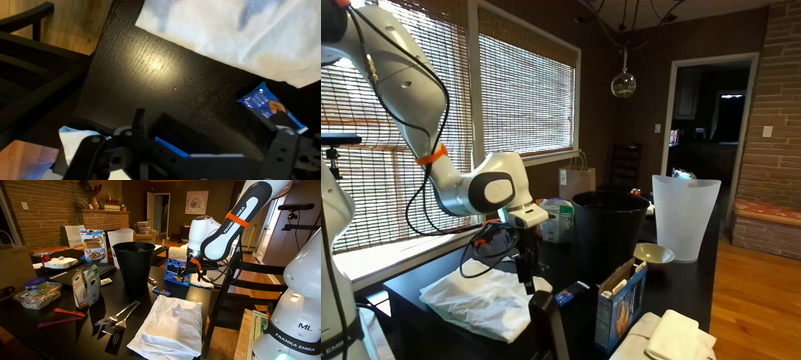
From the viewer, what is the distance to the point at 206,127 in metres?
0.340

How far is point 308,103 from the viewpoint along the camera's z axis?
30.2 cm

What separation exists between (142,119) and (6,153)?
2.068 m

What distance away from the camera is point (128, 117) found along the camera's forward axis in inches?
13.18

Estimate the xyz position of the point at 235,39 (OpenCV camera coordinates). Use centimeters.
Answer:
(9.5, -6.8, 23.8)

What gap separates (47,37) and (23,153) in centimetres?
115.8

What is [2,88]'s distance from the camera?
0.408 metres

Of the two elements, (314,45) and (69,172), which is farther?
(314,45)

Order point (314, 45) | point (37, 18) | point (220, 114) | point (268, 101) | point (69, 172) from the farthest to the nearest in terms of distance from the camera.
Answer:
point (37, 18), point (220, 114), point (268, 101), point (314, 45), point (69, 172)

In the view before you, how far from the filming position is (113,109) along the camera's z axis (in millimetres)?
326

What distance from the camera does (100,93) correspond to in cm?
30.7

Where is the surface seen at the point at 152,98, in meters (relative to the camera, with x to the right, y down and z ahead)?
(-0.015, 0.012, 0.310)

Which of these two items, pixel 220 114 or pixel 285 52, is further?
pixel 220 114

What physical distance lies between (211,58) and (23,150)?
189.9cm

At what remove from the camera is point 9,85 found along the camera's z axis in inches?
16.48

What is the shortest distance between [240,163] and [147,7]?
0.646ft

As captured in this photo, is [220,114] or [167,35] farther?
[220,114]

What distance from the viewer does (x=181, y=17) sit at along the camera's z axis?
0.230 m

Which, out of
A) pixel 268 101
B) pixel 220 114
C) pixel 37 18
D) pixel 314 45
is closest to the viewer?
pixel 314 45

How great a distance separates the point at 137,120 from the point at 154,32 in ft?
0.469

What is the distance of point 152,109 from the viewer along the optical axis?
1.060 ft

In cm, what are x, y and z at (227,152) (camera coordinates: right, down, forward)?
(13.3, 12.5, 37.4)

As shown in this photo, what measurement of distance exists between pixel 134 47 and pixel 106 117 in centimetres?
14.5
